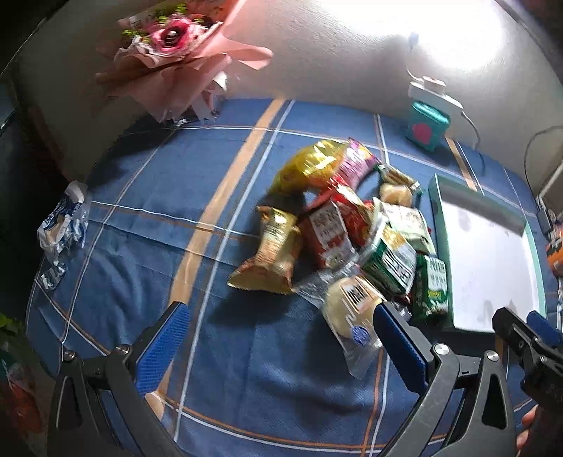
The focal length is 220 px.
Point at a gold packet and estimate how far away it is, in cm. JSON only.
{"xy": [268, 272], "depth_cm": 19.4}
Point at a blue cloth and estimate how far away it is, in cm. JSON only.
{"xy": [268, 386], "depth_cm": 17.2}
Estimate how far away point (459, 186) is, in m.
0.257
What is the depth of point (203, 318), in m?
0.207
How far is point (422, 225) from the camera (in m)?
0.225
